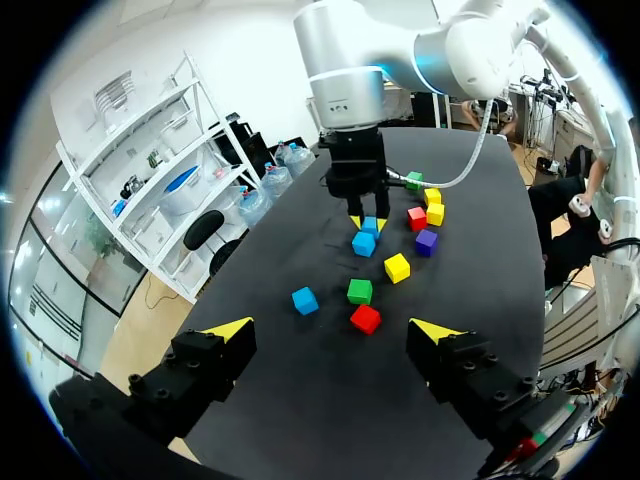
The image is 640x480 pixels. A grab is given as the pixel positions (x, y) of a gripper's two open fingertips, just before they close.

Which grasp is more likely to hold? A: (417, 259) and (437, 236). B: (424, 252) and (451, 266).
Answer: A

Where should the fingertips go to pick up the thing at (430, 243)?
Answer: [[413, 241], [439, 252]]

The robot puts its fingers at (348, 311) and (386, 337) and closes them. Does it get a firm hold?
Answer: Yes

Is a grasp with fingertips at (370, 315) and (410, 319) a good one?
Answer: No

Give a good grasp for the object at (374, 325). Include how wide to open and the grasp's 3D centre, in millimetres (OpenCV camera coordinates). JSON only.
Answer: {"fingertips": [[354, 335], [378, 309]], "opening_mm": 53, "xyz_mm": [54, 113, 290]}

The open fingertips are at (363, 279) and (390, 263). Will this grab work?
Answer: No

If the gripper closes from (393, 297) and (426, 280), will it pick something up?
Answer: No

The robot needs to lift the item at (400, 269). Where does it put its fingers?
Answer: [[383, 279], [411, 265]]

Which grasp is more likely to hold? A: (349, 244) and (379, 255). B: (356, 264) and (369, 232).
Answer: A

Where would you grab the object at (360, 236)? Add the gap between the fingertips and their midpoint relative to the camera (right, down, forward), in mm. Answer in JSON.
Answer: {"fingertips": [[347, 249], [383, 247]], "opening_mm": 68, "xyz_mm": [64, 7, 382]}

